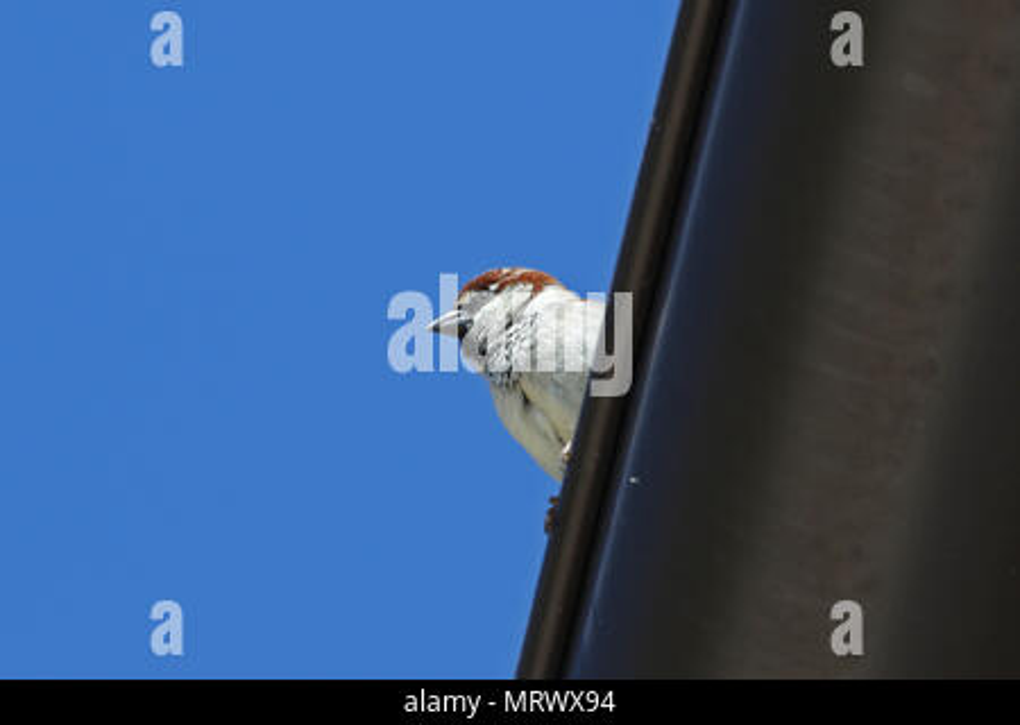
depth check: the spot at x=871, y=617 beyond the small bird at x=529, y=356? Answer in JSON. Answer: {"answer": false}
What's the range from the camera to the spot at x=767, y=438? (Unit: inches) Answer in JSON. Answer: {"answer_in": 12.7}
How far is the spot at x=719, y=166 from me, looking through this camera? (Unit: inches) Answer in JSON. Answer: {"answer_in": 13.1}
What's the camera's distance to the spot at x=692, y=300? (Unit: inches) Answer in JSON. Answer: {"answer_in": 13.0}
